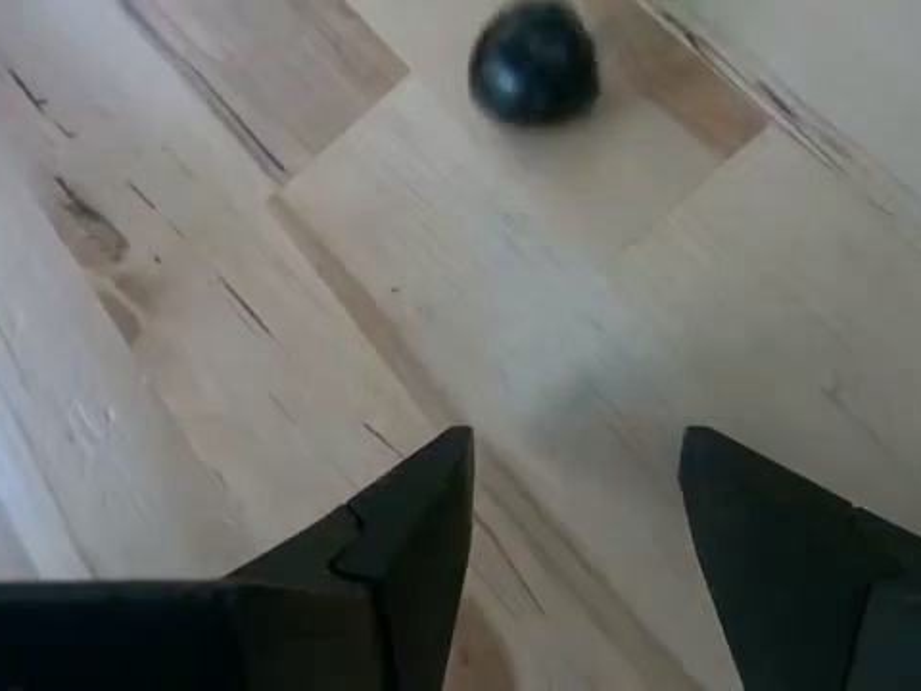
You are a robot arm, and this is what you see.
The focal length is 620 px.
Give the horizontal offset in the image from the fingertips to the dark cherry. (Unit: centimeters) Round it.
I'd say 1 centimeter left.
Along the approach axis only, how far from the fingertips to the dark cherry in centimeters? Round it.
Estimated 4 centimeters.
Find the gripper-frame vertical offset from the pointing axis to the dark cherry. (Unit: centimeters) Round it.
You need 7 centimeters up.
